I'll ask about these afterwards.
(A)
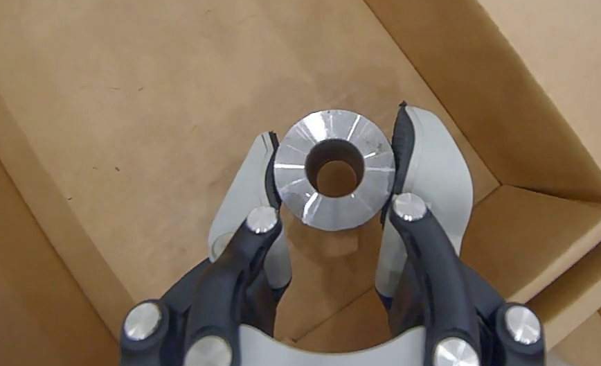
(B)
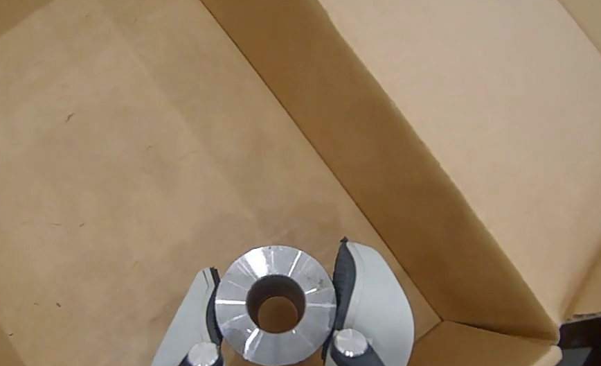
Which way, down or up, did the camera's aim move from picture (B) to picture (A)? down
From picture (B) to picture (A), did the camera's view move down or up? down
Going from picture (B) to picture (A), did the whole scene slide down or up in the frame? up
